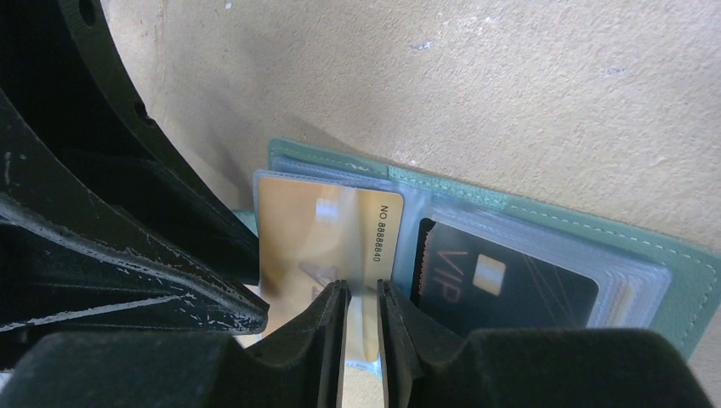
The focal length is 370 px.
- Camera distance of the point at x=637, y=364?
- approximately 0.03 m
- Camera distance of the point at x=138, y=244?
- approximately 0.10 m
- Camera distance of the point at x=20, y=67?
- approximately 0.10 m
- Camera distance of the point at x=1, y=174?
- approximately 0.08 m
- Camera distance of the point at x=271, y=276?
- approximately 0.16 m
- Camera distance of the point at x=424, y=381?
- approximately 0.05 m
